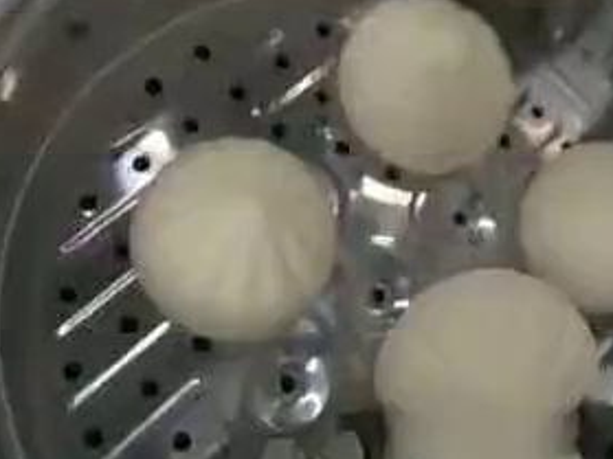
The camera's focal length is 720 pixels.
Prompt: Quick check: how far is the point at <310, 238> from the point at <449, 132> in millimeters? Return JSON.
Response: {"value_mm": 72}

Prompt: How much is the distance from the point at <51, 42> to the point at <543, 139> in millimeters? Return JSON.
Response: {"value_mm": 203}

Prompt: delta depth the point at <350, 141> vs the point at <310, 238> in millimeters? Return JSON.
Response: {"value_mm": 53}

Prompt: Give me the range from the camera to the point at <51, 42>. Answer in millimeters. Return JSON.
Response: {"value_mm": 259}

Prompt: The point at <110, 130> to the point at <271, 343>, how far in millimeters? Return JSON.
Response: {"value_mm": 105}

